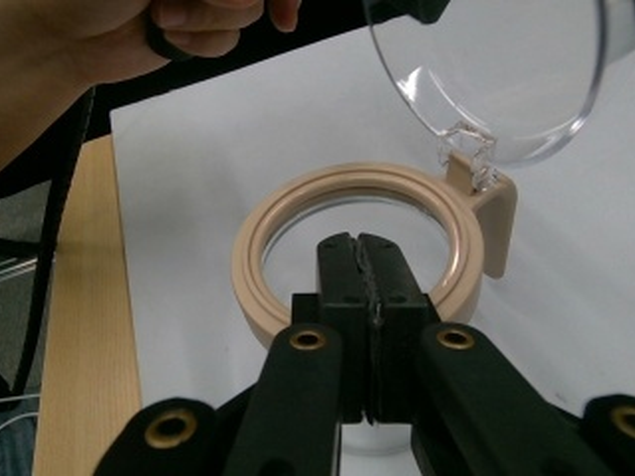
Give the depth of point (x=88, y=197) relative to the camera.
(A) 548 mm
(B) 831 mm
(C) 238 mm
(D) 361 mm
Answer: D
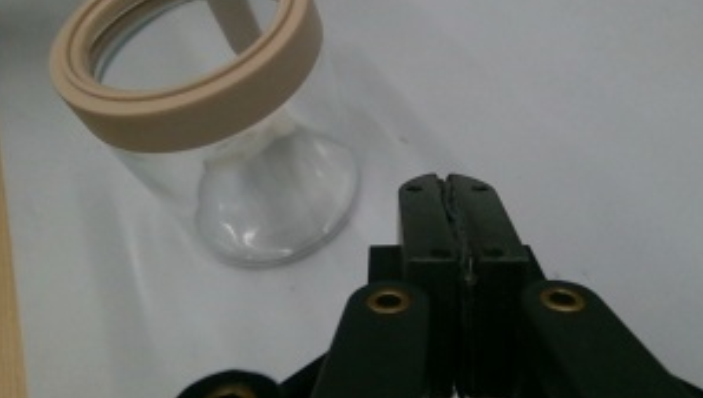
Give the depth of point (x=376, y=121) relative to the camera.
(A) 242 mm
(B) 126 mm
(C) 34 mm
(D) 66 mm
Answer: A
